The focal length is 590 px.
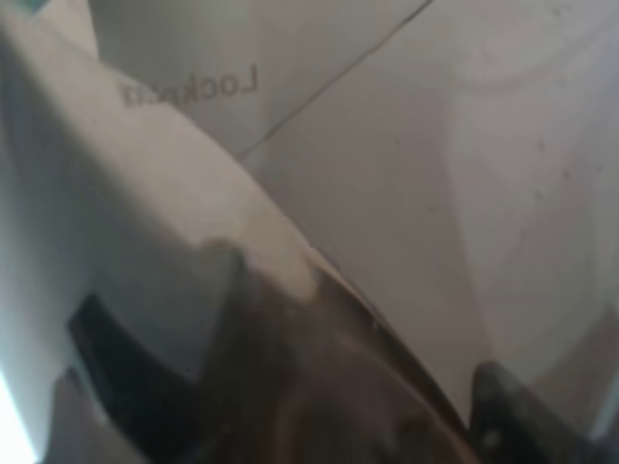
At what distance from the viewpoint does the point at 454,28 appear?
0.417 meters

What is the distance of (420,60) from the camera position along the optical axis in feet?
1.383
